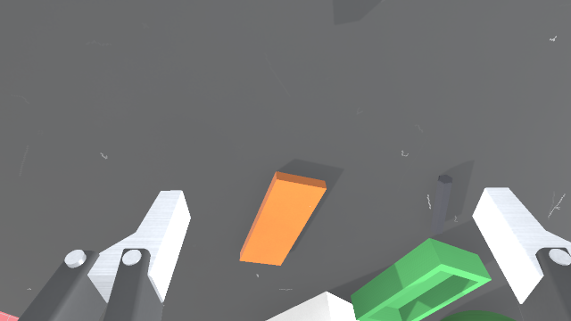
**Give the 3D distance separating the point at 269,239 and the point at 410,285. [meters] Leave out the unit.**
0.093

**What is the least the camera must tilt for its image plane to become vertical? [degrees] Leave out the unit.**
48

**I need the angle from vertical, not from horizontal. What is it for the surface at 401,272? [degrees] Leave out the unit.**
0

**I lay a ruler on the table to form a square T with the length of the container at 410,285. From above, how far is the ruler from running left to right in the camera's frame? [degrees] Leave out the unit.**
35

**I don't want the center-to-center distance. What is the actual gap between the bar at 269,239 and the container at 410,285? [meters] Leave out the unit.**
0.072

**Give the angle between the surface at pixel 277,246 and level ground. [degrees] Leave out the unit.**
0

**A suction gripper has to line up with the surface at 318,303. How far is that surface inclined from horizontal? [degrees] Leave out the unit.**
90

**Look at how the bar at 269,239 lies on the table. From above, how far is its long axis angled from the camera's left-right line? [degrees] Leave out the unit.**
71

